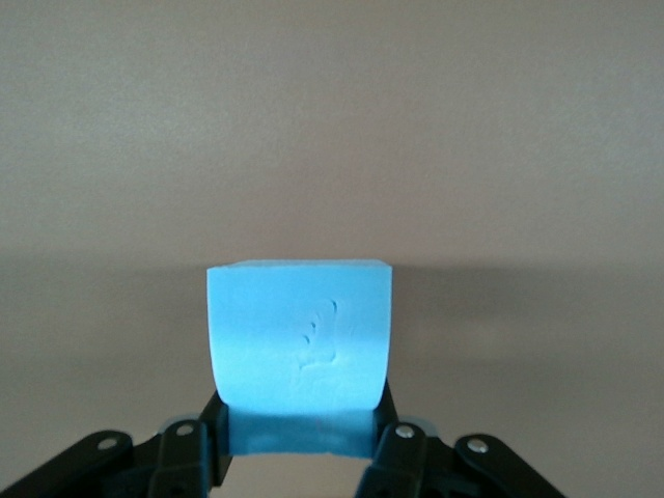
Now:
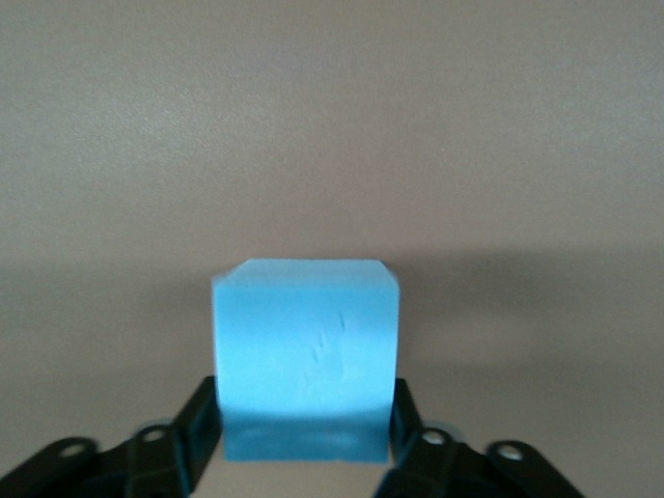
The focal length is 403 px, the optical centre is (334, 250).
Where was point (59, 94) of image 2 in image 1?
[102, 109]
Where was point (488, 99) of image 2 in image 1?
[465, 136]
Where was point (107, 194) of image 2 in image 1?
[138, 196]
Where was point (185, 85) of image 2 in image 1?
[211, 108]
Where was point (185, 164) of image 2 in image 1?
[207, 175]
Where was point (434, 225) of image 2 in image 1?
[415, 238]
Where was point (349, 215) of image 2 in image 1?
[344, 226]
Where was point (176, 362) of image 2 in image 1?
[189, 344]
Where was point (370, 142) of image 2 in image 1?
[366, 166]
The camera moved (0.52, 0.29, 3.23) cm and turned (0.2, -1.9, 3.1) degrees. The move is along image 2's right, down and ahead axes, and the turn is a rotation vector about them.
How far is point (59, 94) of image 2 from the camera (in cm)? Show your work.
In image 1: (102, 109)
Lens distortion: small
Corrected for the turn = (102, 109) rotated by (-0.2, 1.9, -3.1) degrees = (113, 125)
Disparity in x = 113 - 59 = 54 px
Pixels from centre = 113 - 334 = -221 px
Depth = (focal length * move right - pixels from centre * move ahead) / disparity = (403 * 0.52 - (-221) * 3.23) / 54 = (209.56 - (-713.83)) / 54 = 923.39 / 54 = 17.1 cm
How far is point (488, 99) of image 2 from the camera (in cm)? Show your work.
In image 1: (465, 136)
Lens distortion: small
Corrected for the turn = (465, 136) rotated by (-0.2, 1.9, -3.1) degrees = (473, 129)
Disparity in y = 129 - 99 = 30 px
Pixels from centre = 129 - 250 = -121 px
Depth = (focal length * move down - pixels from centre * move ahead) / disparity = (403 * 0.29 - (-121) * 3.23) / 30 = (116.87 - (-390.83)) / 30 = 507.7 / 30 = 16.9 cm
